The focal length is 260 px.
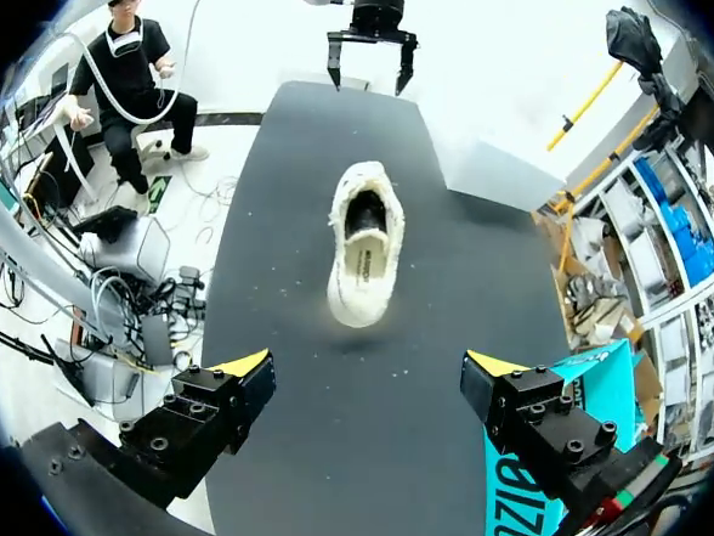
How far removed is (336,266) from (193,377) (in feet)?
0.848

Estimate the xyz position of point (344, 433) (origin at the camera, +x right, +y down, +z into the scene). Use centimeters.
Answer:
(-1.8, 20.2, 26.8)

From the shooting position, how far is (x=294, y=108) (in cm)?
51.8

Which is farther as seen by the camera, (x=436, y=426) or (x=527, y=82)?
(x=527, y=82)

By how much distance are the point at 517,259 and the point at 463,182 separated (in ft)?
0.660

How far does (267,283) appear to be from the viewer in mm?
332

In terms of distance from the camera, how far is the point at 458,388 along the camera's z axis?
32.2 centimetres

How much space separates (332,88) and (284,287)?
0.599 m

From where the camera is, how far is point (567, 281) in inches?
55.37

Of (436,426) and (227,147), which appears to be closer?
(436,426)

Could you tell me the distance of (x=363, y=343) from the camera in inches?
12.84

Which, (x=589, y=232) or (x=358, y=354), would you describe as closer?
(x=358, y=354)

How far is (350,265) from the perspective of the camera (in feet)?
1.045

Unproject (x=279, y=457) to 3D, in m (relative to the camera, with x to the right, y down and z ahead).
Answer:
(-0.096, 0.227, 0.237)

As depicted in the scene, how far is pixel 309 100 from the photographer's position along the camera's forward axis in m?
0.548

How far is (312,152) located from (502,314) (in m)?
0.463

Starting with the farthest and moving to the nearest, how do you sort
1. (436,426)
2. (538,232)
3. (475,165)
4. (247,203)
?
(538,232), (475,165), (247,203), (436,426)

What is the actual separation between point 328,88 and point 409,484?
88.2 centimetres

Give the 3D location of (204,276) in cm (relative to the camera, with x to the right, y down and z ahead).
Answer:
(-62.9, 3.5, 92.7)

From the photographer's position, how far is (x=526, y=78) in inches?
41.22

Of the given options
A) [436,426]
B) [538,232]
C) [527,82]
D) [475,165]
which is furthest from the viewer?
[527,82]

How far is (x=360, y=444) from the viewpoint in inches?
10.44

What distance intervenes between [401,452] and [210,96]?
80.11 inches
